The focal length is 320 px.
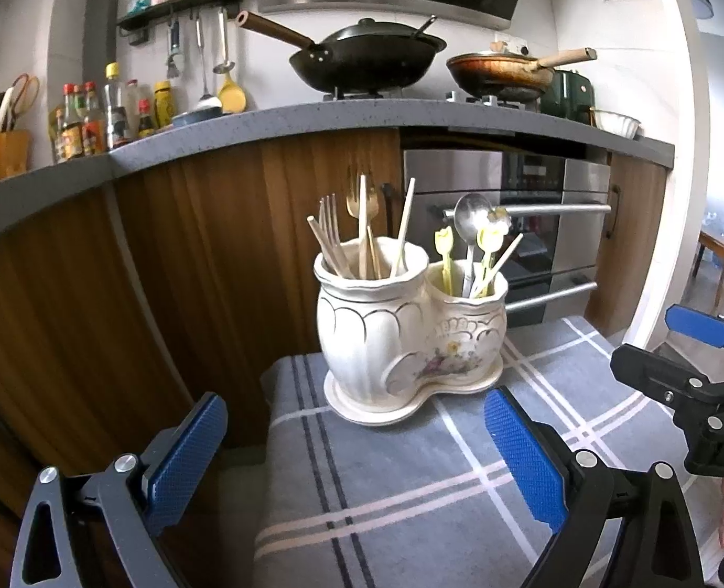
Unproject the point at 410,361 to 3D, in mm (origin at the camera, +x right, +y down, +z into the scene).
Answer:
(37, 51, 240)

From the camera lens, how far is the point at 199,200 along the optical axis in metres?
0.43

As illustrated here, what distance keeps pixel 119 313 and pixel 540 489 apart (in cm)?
51.5

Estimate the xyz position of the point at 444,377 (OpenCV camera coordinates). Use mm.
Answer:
(77, 78, 289)

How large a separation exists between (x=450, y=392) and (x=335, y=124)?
0.38 m

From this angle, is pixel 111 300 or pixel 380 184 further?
pixel 380 184

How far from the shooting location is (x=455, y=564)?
6.38 inches

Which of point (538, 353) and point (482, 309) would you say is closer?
point (482, 309)

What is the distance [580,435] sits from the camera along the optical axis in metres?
0.24

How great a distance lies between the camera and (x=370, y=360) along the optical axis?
0.23 meters

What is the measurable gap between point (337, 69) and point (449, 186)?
0.35m

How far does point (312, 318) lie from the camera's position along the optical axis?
0.58 metres

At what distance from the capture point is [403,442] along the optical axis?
268 millimetres

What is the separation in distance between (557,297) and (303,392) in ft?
2.09

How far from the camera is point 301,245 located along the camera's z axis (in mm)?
513

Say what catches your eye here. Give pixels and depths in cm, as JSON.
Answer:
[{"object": "yellow-green utensils", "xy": [488, 248], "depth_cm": 28.8}, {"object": "grey checked cloth", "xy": [409, 508], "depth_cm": 21.0}, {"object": "utensil holder", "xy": [404, 335], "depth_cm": 22.9}]

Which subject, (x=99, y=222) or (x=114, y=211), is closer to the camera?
(x=99, y=222)

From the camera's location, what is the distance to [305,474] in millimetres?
242
